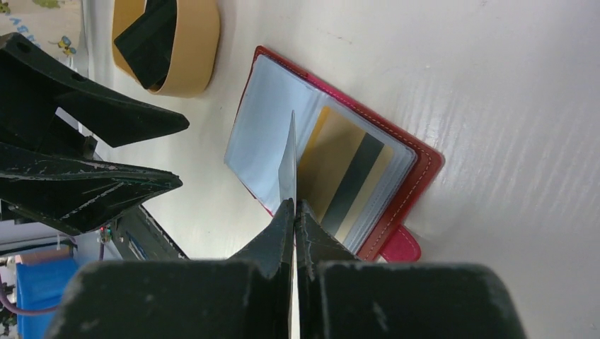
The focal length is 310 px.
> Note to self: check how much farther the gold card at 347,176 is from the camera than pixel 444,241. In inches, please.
1.0 inches
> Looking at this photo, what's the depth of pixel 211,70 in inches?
11.0 inches
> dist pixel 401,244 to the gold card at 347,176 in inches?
1.8 inches
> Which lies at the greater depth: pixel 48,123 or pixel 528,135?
pixel 48,123
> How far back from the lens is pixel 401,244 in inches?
6.1 inches
